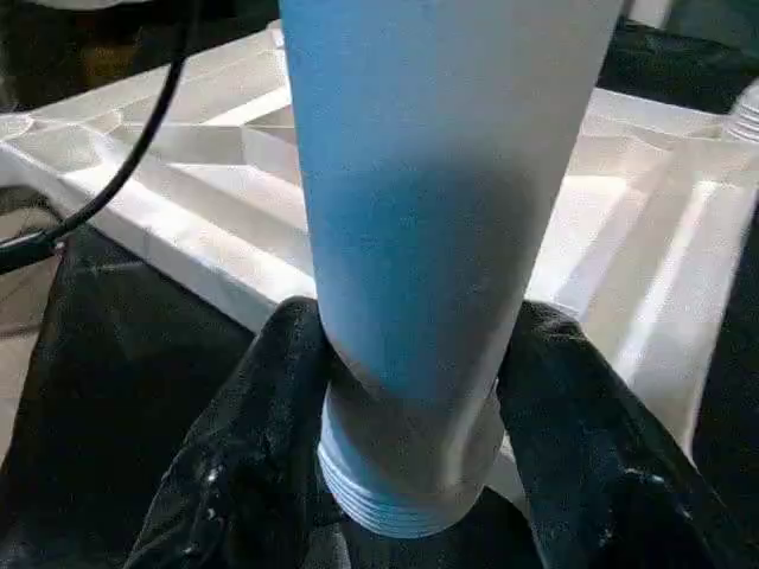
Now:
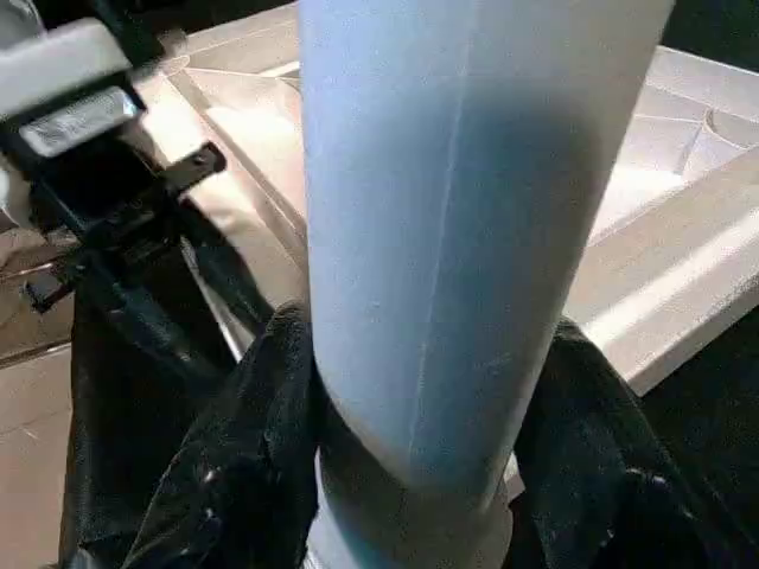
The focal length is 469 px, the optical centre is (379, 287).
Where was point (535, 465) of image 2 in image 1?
on the gripper
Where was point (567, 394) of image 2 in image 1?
on the gripper
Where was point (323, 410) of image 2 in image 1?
on the gripper
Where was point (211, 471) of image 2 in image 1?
on the gripper
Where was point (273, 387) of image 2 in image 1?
on the gripper
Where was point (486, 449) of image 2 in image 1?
on the gripper
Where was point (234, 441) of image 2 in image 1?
on the gripper
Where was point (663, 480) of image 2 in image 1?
on the gripper
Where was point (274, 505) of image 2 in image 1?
on the gripper
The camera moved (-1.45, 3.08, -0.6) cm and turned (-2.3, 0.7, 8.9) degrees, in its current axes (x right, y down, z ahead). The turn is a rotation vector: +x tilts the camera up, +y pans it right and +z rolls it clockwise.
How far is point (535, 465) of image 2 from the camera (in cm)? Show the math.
In image 1: it moves with the camera, so can't triangulate
Depth: about 8.3 cm
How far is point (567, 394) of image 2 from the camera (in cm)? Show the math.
In image 1: it moves with the camera, so can't triangulate
Depth: about 7.5 cm
